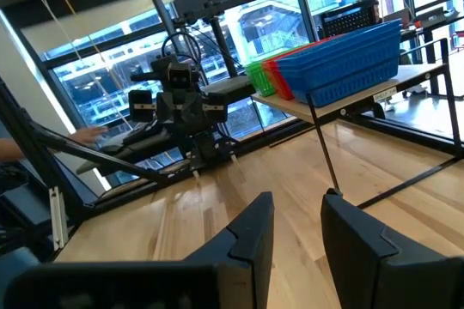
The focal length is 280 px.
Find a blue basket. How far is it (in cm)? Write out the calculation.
Position in the image: (338, 68)
Edge pixels: (337, 38), (357, 91)
Apparent span = √((357 − 337)² + (91 − 38)²) = 57 px
True span ≈ 7.2 cm
Distance = focal length × true span ÷ apparent span = 280 × 7.2 ÷ 57 = 35.4 cm
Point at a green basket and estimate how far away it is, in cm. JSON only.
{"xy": [262, 85], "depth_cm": 61.1}
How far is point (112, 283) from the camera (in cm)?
3.5
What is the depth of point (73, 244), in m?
0.599
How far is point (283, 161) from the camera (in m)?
0.633
